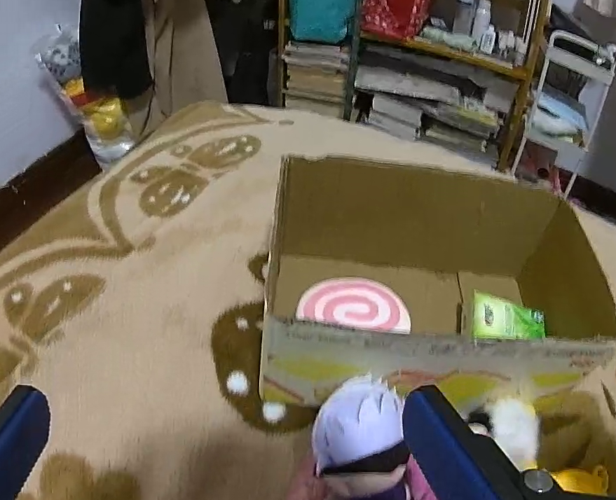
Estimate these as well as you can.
How far off is the point at x=221, y=110 from the white-haired doll near x=363, y=465?
[A] 1.222m
[B] 0.574m
B
Between the white-haired doll near x=363, y=465 and the point at x=134, y=32, which is further from where the shot was taken?
[A] the point at x=134, y=32
[B] the white-haired doll near x=363, y=465
A
Compare the depth of the point at x=134, y=236 and the point at x=558, y=187; which is closer to the camera?
[A] the point at x=558, y=187
[B] the point at x=134, y=236
B
Which one is closer up, the point at x=417, y=415 or the point at x=457, y=260?
[A] the point at x=457, y=260
[B] the point at x=417, y=415
B
The point at x=304, y=56 and the point at x=221, y=110: which of them is farther from the lens?
[A] the point at x=304, y=56
[B] the point at x=221, y=110
A
